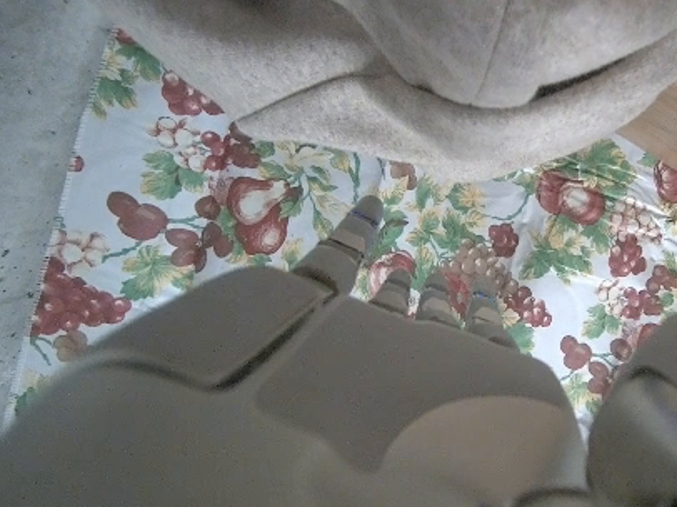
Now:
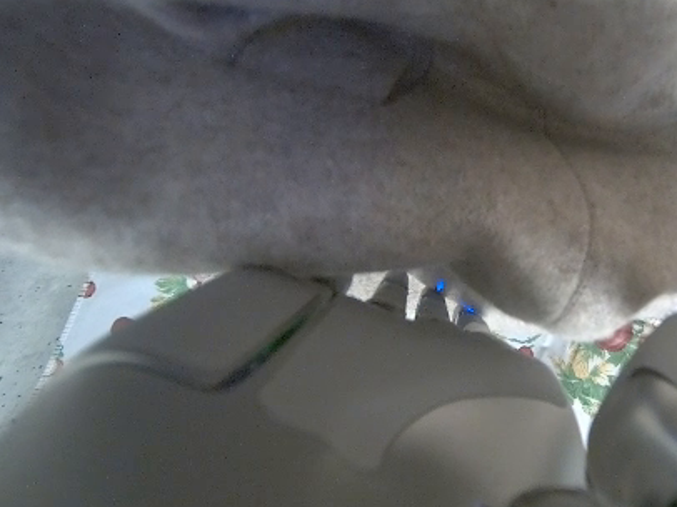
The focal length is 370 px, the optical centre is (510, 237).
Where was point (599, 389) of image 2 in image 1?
[573, 258]
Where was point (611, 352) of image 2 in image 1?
[584, 226]
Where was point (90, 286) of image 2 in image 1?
[77, 159]
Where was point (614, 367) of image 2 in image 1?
[587, 239]
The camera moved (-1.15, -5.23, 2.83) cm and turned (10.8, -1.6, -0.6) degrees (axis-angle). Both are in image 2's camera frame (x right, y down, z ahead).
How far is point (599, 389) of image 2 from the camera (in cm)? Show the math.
Same point in image 1: (573, 258)
Lens distortion: small, but non-square pixels can throw off triangulation
Estimated depth ~ 45.3 cm
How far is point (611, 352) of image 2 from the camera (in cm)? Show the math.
Same point in image 1: (584, 226)
Lens distortion: small, but non-square pixels can throw off triangulation
Estimated depth ~ 46.0 cm
